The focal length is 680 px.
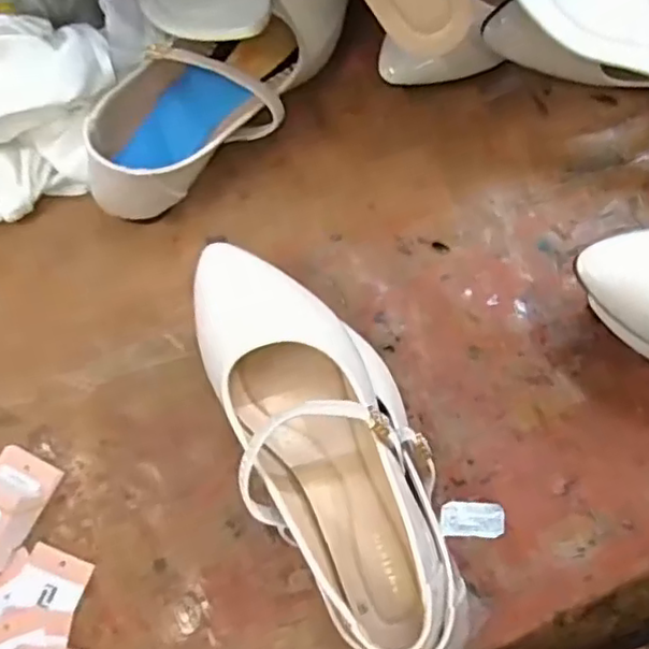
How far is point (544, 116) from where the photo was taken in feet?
1.556

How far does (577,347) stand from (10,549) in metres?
0.373

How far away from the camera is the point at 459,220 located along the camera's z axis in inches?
18.13

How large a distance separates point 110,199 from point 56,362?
0.376 feet

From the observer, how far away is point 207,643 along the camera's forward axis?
1.378 ft

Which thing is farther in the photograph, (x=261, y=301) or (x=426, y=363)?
(x=426, y=363)

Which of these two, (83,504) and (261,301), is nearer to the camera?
(261,301)

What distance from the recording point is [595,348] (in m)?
0.424

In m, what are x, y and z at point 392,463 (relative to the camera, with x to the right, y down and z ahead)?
(0.038, 0.075, 0.366)

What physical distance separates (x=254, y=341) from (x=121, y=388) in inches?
5.22

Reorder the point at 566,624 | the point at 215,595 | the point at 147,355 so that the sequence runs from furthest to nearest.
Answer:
the point at 147,355
the point at 215,595
the point at 566,624

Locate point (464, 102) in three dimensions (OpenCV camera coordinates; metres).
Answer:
(0.102, -0.159, 0.478)

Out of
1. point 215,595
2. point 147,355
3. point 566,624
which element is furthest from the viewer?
point 147,355

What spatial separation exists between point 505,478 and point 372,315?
0.137 meters

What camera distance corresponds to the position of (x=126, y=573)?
0.440m

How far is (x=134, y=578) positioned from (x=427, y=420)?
7.92 inches

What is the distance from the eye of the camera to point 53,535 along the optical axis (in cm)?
45.2

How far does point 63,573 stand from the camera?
17.51 inches

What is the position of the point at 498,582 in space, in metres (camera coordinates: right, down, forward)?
(0.106, 0.156, 0.399)

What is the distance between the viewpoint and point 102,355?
485 millimetres

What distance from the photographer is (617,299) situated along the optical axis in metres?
0.362

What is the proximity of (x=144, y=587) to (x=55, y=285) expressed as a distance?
0.688 feet
